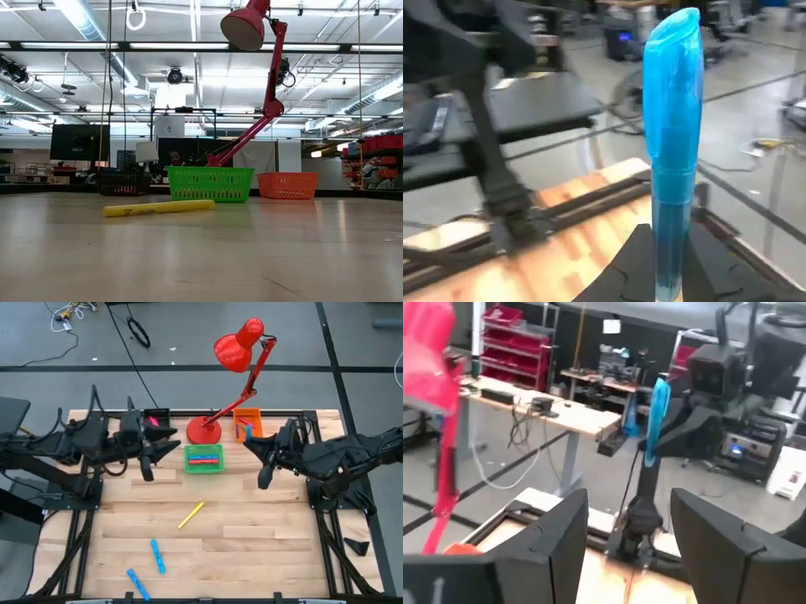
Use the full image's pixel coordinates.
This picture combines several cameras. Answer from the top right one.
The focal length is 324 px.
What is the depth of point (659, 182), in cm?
8.8
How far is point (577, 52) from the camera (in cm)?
628.2
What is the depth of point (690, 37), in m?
0.07
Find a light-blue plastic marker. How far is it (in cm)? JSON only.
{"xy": [671, 150], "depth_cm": 8.2}
